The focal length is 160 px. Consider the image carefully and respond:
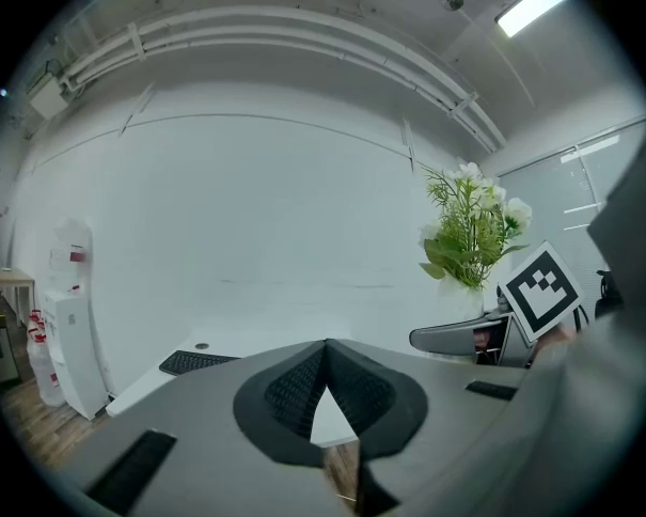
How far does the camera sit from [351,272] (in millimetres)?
1085

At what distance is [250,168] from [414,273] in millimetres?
1499

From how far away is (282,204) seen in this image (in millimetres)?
996

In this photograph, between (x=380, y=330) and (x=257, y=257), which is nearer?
(x=257, y=257)

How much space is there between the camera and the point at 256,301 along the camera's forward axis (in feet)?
2.969

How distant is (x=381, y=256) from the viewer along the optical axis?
1.165 metres

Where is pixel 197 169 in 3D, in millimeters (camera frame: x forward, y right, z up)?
(860, -867, 607)

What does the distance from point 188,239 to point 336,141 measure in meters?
1.322

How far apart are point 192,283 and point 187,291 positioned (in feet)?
0.195

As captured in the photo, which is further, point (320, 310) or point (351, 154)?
point (351, 154)

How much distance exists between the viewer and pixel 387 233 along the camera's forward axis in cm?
120.2

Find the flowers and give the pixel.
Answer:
(472, 223)

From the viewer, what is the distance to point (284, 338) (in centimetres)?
92.5

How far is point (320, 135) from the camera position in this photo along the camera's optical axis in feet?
3.715

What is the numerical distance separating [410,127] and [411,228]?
1.373 metres

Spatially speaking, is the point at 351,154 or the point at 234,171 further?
the point at 351,154

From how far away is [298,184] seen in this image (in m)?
1.040

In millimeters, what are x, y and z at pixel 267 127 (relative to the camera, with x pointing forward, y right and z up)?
(1016, -439, 1019)
